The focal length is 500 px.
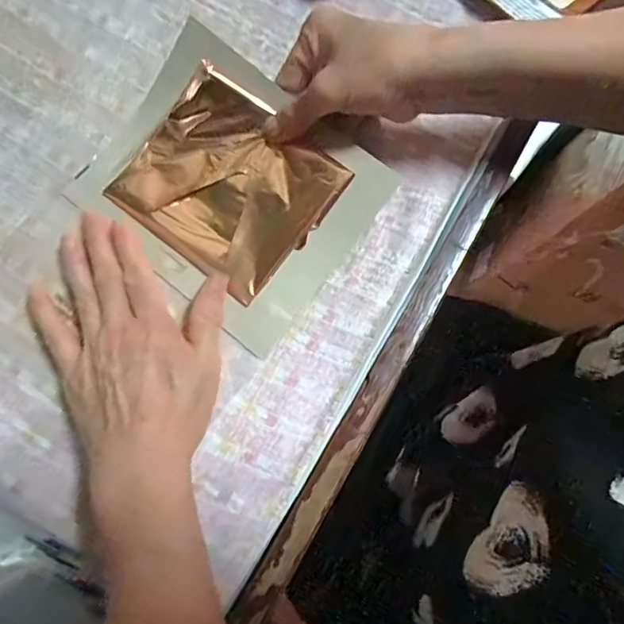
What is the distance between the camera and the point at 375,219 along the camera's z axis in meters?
0.379

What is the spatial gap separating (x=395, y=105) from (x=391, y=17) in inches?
5.45

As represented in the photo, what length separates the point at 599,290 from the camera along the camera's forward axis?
2.614 feet

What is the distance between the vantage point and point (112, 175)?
0.380 m

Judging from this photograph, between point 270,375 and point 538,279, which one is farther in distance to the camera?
point 538,279

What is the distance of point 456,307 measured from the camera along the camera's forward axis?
1.739 feet

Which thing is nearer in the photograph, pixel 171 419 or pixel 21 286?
pixel 171 419

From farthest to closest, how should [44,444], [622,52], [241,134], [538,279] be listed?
1. [538,279]
2. [241,134]
3. [44,444]
4. [622,52]

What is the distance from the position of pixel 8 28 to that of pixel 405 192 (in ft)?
1.115

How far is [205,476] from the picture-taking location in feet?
1.095

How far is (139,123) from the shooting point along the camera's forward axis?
15.07 inches

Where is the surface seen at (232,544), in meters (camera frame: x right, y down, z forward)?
(-0.050, 0.147, 0.319)

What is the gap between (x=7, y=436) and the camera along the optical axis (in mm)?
336

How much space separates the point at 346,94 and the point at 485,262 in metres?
0.757

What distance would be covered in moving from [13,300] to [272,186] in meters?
0.200

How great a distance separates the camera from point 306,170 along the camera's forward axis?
369 mm

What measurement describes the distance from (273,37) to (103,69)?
0.138m

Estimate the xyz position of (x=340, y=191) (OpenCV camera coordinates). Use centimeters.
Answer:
(2.1, -8.7, 36.5)

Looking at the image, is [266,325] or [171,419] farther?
[266,325]

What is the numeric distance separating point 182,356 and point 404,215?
192 mm

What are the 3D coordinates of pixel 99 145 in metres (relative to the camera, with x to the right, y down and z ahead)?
(-0.164, -0.129, 0.390)

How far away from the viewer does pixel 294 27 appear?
16.34 inches

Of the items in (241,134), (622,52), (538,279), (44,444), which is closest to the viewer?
(622,52)
